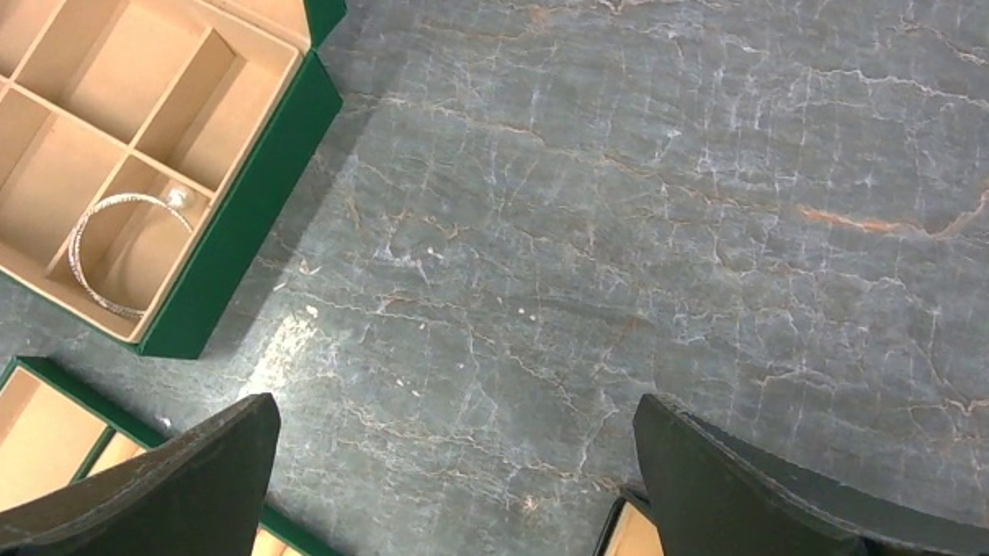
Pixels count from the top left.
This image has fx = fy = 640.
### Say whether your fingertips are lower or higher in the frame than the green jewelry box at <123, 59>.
lower

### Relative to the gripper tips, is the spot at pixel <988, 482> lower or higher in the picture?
lower

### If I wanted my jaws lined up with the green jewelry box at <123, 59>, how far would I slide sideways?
19.8 centimeters left

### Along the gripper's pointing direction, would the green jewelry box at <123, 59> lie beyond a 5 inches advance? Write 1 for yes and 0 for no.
1

